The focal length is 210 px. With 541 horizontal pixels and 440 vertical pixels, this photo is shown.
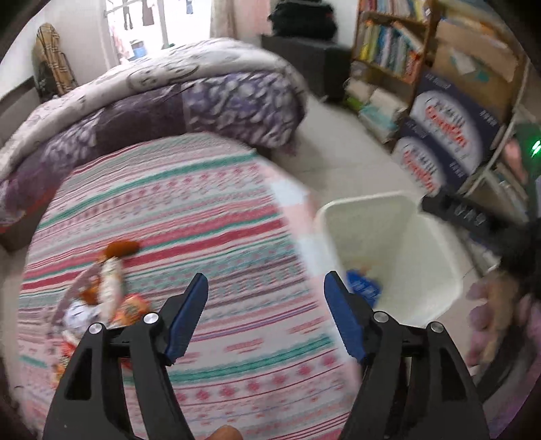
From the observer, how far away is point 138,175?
1.100ft

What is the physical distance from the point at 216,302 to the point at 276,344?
3.27 inches

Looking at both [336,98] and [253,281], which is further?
[336,98]

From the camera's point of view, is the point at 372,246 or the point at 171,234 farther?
the point at 372,246

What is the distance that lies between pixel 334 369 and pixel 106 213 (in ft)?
1.365

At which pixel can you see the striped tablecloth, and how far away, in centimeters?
[189,210], 29.6 centimeters

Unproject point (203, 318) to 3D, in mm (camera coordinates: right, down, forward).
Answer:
(-72, 108, 213)

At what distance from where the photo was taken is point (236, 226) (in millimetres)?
280

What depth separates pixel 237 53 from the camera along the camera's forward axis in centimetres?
46.4

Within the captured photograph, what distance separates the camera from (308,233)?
27.6 cm

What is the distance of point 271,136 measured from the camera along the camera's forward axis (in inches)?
18.51

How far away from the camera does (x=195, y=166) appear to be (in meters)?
0.345

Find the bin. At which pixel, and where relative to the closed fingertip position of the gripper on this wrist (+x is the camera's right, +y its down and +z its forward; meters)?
(422, 237), offset (0.292, -0.011, 0.178)

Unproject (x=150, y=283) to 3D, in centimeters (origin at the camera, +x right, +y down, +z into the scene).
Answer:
(-15.1, 7.6, 23.3)

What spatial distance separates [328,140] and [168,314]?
0.954m

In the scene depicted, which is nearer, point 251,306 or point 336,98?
point 251,306

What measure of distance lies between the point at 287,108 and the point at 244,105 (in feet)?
0.377

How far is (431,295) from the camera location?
0.908 ft

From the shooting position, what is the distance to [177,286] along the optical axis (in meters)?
0.233
